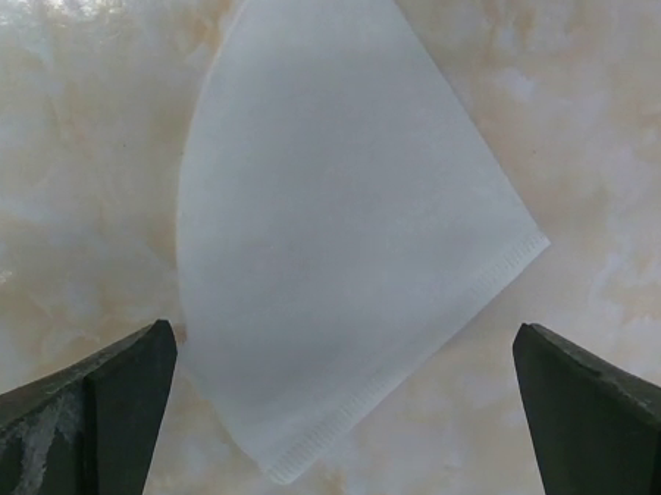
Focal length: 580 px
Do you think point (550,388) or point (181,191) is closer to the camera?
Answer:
point (550,388)
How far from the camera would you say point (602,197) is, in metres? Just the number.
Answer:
0.190
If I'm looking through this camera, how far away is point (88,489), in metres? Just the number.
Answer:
0.103
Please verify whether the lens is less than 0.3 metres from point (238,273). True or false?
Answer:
True
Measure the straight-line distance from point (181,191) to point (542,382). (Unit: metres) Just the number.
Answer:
0.100
